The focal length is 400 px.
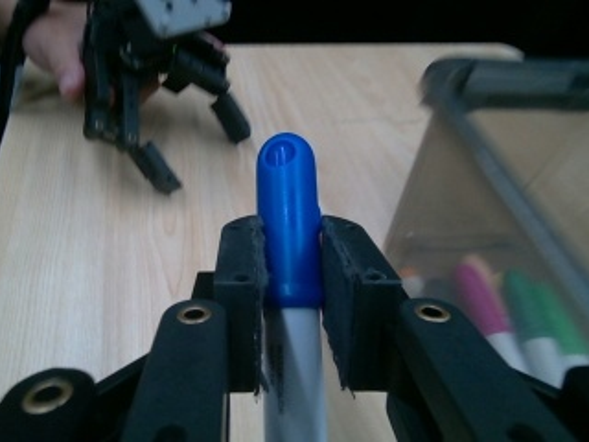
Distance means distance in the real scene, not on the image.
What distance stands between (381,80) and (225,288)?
43.0 centimetres

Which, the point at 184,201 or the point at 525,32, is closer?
the point at 184,201

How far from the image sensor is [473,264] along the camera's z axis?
0.631ft

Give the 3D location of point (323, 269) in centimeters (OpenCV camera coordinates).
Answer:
(0.6, 1.1, 9.5)

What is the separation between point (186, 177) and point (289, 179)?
225mm

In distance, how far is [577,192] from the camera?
0.28 meters

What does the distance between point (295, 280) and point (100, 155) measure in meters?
0.27

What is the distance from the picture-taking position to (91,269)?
240mm

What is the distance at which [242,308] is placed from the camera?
0.229 feet

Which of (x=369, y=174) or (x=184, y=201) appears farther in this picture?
(x=369, y=174)

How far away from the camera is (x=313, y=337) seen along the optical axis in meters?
0.09

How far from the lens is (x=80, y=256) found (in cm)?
24.4

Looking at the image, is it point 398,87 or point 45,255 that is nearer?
point 45,255

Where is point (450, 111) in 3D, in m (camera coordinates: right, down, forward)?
(0.067, -0.048, 0.180)

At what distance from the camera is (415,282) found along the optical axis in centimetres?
24.8

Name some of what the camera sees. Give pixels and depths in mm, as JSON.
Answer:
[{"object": "bin wall", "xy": [501, 185], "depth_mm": 151}, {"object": "blue-capped marker", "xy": [288, 221], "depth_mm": 95}]

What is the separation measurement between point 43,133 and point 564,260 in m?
0.35

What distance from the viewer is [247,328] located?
7.0 centimetres
